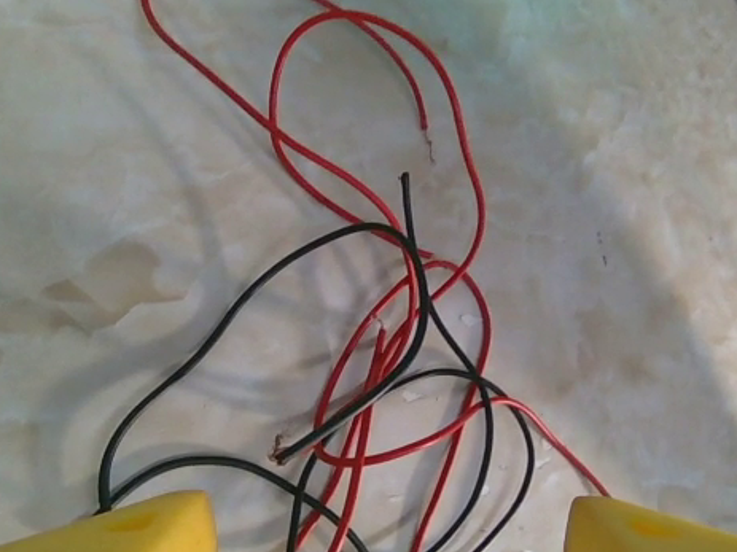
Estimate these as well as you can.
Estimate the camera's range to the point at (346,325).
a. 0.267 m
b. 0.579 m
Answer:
a
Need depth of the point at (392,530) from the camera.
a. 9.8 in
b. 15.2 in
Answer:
a
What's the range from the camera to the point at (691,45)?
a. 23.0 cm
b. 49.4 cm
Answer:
b
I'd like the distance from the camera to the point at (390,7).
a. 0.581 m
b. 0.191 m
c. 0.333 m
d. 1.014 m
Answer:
c
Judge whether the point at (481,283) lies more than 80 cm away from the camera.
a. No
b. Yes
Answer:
a
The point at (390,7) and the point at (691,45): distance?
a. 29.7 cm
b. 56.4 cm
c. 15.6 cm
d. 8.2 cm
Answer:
a
